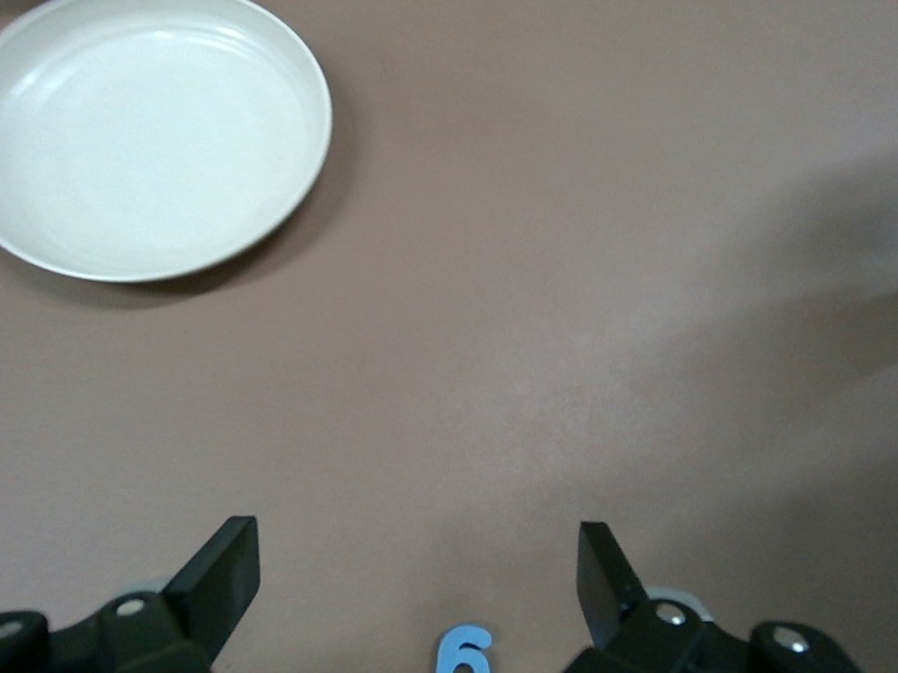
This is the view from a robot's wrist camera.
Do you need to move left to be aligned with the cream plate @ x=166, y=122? yes
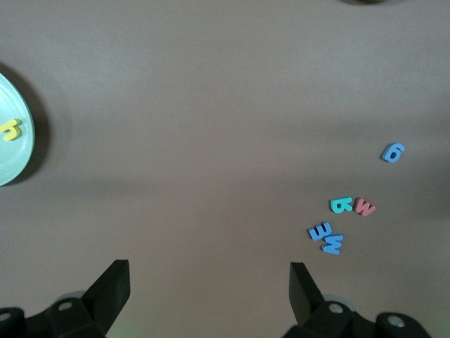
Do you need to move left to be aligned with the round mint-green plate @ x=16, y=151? yes
